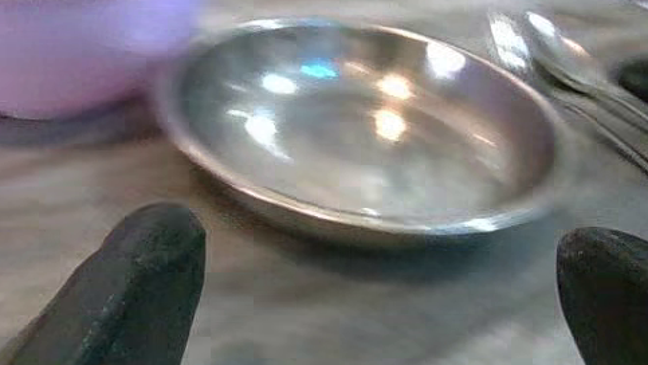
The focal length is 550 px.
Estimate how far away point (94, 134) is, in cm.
21.4
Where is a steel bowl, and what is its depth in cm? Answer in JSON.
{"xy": [356, 133], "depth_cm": 23.5}
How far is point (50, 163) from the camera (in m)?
0.200
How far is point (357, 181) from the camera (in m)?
0.216
